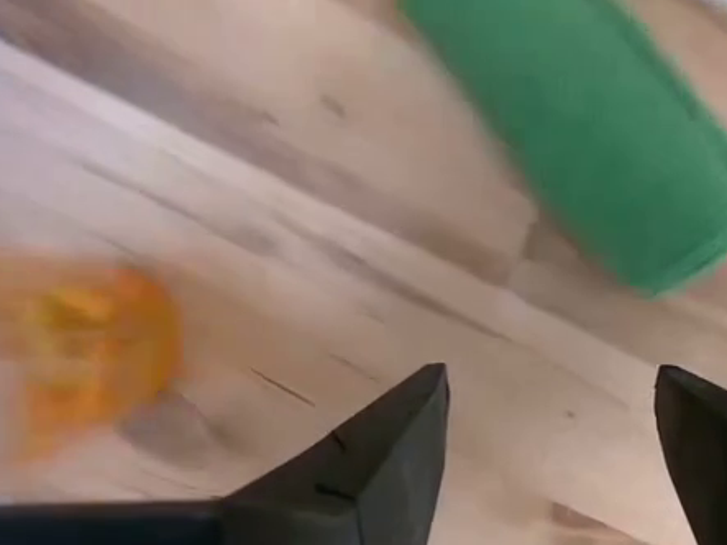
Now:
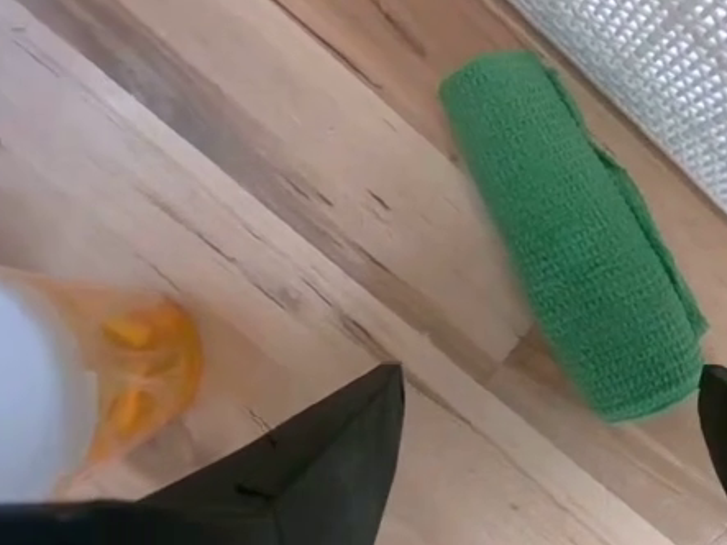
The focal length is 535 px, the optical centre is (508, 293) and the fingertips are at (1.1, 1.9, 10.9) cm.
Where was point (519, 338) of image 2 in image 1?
[529, 227]
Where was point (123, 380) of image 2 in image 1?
[66, 363]
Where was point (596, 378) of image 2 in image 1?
[623, 250]
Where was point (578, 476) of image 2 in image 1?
[631, 366]
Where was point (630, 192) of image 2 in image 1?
[630, 27]
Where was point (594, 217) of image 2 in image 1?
[591, 70]
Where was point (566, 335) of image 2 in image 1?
[581, 210]
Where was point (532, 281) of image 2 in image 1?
[531, 160]
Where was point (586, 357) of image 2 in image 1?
[607, 228]
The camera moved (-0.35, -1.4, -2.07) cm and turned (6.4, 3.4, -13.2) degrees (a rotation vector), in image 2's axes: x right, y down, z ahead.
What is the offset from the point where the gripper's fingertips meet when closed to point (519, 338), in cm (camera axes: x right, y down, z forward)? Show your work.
In image 1: (529, 227)
Lens distortion: small
Without the rotation = (529, 227) rotated by (-6.4, -3.4, 13.2) degrees = (505, 289)
Shift in y = 289 − 338 = -49 px
Pixels from centre = 289 − 293 = -4 px
Depth = (focal length × move down − pixels from centre × move ahead) / shift = (535 × (-1.4) − (-4) × (-2.07)) / (-49) = (-749 − 8.28) / (-49) = -757.28 / (-49) = 15.5 cm
Right of the camera = (x − centre x) × depth / focal length = (519 − 508) × 15.5 / 535 = 0.3 cm
Down from the camera = (y − centre y) × depth / focal length = (338 − 293) × 15.5 / 535 = 1.3 cm
From the fingertips = (right, down, depth) − fingertips = (0.3, 1.3, 15.5) − (1.1, 1.9, 10.9) = (-0.8, -0.6, 4.6) cm
If I closed now, would that point be between the fingertips? no
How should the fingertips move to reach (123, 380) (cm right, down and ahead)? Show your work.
In image 1: (66, 363)
Lens distortion: small
Without the rotation = (66, 363) rotated by (-6.4, -3.4, 13.2) degrees = (-7, 315)
Shift in x = -7 − 123 = -130 px
Pixels from centre = -7 − 508 = -515 px
Depth = (focal length × move right − pixels from centre × move ahead) / shift = (535 × (-0.35) − (-515) × (-2.07)) / (-130) = (-187.25 − 1066.05) / (-130) = -1253.3 / (-130) = 9.6 cm
Right of the camera = (x − centre x) × depth / focal length = (123 − 508) × 9.6 / 535 = -6.9 cm
Down from the camera = (y − centre y) × depth / focal length = (380 − 293) × 9.6 / 535 = 1.6 cm
From the fingertips = (right, down, depth) − fingertips = (-6.9, 1.6, 9.6) − (1.1, 1.9, 10.9) = (-8.0, -0.3, -1.3) cm
If I closed now, would that point be between the fingertips? no
